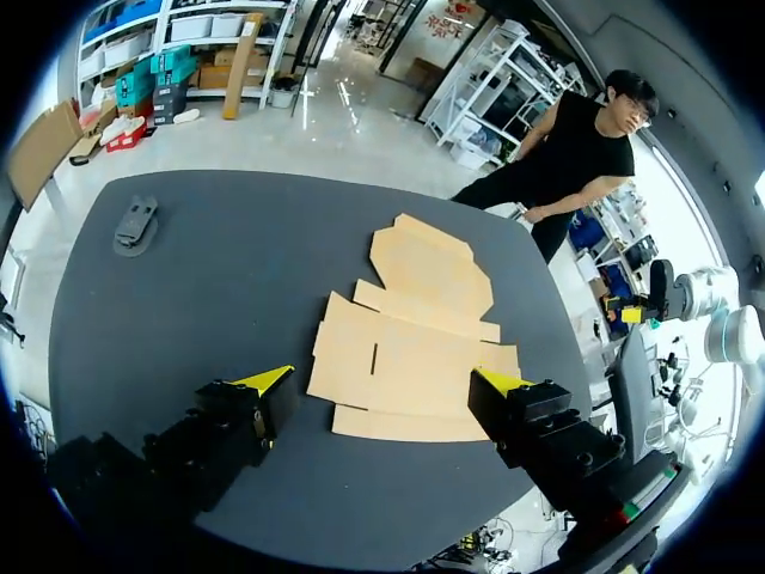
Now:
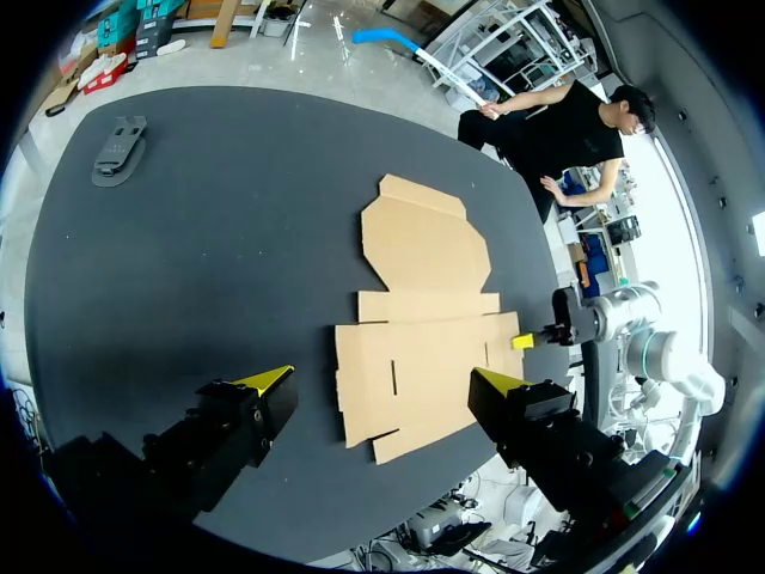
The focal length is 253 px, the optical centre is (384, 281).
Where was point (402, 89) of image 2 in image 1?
[408, 151]
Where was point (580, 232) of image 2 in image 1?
[599, 266]
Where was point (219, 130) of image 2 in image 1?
[222, 213]
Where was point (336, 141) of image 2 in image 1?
[327, 219]
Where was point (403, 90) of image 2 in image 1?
[409, 152]
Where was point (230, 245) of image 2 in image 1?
[231, 317]
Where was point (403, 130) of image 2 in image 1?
[393, 200]
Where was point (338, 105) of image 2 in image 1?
[330, 183]
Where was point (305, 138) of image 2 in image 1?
[298, 218]
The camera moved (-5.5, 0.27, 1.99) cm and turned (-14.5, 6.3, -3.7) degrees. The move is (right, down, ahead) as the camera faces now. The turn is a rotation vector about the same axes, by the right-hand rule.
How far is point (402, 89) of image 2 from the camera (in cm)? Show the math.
Match in image 1: (408, 151)
Lens distortion: too large to triangulate
Depth by eye: about 184.9 cm
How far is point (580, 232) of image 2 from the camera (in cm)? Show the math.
Match in image 1: (599, 266)
Lens distortion: too large to triangulate
Depth by eye: about 327.9 cm
